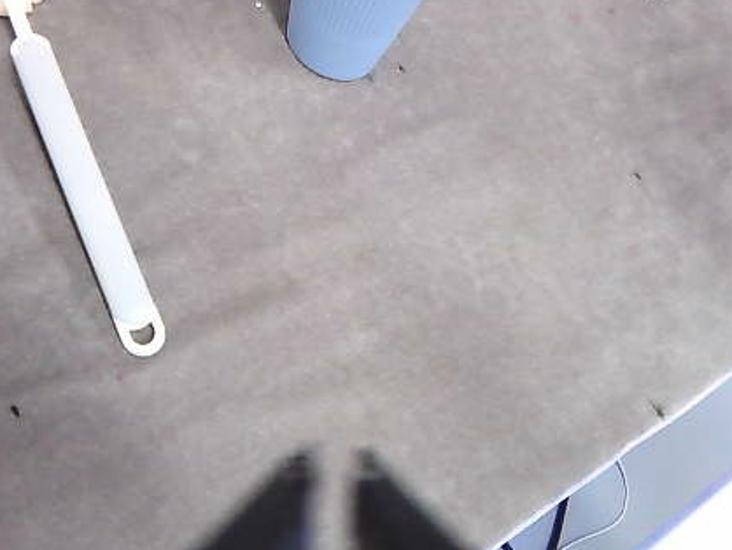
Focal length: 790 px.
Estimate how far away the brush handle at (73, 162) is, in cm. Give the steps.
Real size ≈ 16.8 cm
Edge pixels: (23, 36), (151, 355)
Size in pixels = √((151 - 23)² + (355 - 36)²) = 344 px
Distance from the camera = focal length × real size / size in pixels = 790 × 16.8 / 344 = 38.6 cm
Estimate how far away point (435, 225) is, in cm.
44.1
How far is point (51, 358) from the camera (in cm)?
34.2
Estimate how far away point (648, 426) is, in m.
0.424
